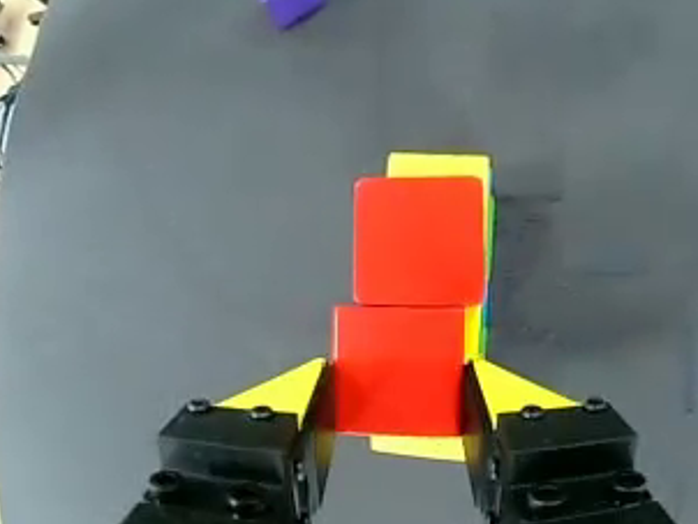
d(the red cube at (403, 342), point (232, 111)) (centimeters): 20.1
d(point (419, 478), point (643, 204)) (centimeters): 17.1
d(point (229, 287), point (470, 245)) (centimeters): 17.5
